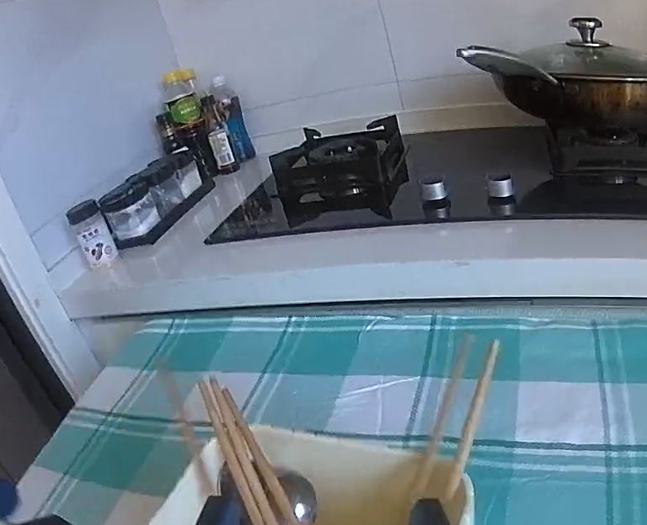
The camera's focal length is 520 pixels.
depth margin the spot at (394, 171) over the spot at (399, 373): 34.2 cm
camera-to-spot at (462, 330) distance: 52.5 cm
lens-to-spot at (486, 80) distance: 97.4 cm
